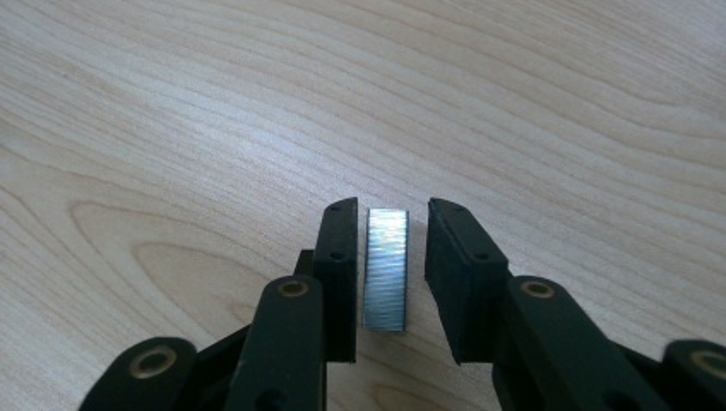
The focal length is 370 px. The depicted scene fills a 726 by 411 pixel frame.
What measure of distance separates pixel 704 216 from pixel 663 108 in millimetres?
38

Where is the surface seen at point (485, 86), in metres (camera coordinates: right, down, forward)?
(0.043, -0.041, 0.129)

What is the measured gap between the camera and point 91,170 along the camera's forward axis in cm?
12.9

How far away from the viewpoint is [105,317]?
11.7 centimetres

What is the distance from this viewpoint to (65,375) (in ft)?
0.37

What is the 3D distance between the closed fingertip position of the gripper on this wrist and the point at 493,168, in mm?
40

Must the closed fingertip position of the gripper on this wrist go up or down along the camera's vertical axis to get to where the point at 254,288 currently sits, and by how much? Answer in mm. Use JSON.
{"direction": "down", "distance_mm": 20}

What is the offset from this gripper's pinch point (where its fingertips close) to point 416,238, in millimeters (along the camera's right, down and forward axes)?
(8, 4, 6)

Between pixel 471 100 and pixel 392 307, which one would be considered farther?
pixel 471 100

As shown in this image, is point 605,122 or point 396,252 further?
point 605,122

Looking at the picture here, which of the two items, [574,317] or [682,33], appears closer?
[574,317]

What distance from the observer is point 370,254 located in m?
0.10

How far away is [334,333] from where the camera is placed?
76mm

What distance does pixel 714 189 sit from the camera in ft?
0.39

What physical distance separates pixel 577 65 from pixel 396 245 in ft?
0.31

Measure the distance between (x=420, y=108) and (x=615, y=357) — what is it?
95 millimetres

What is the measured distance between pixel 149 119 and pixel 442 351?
0.414ft

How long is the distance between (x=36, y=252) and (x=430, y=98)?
0.467 feet

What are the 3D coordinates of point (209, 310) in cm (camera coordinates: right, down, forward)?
(-4.8, 3.3, 11.6)

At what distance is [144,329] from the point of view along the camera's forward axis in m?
0.12

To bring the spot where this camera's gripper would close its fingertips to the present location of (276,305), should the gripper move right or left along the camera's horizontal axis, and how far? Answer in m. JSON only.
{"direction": "left", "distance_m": 0.024}

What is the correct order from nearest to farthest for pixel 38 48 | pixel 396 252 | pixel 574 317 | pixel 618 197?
pixel 574 317 → pixel 396 252 → pixel 618 197 → pixel 38 48

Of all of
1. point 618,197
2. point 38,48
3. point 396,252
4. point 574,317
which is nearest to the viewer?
point 574,317

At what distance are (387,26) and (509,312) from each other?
0.11 meters

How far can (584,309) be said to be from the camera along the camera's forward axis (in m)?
0.11

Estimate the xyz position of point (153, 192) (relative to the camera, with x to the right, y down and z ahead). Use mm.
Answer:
(-71, -4, 126)

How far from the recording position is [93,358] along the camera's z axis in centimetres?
11.4
